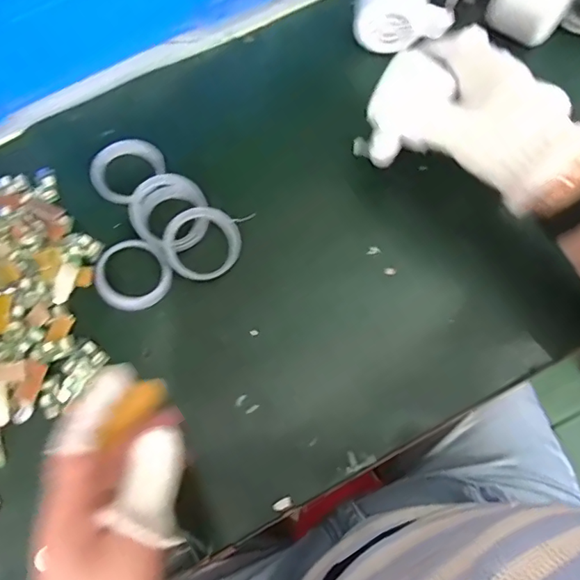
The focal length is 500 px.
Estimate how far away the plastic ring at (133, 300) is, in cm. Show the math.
Endpoints: (94, 275), (172, 275)
Physical size ≈ 6.4 cm
Size in the image = 172 - 94 = 78 px
Depth = focal length * physical size / size in the image = 500 * 6.4 / 78 = 41.0 cm
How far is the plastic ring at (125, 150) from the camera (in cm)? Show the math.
Endpoints: (97, 192), (154, 145)
Physical size ≈ 6.4 cm
Size in the image = sqrt((154 - 97)^2 + (192 - 145)^2) = 74 px
Depth = focal length * physical size / size in the image = 500 * 6.4 / 74 = 43.2 cm
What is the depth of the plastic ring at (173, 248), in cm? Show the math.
Endpoints: (162, 244), (242, 244)
Physical size ≈ 6.6 cm
Size in the image = 242 - 162 = 80 px
Depth = focal length * physical size / size in the image = 500 * 6.6 / 80 = 41.2 cm
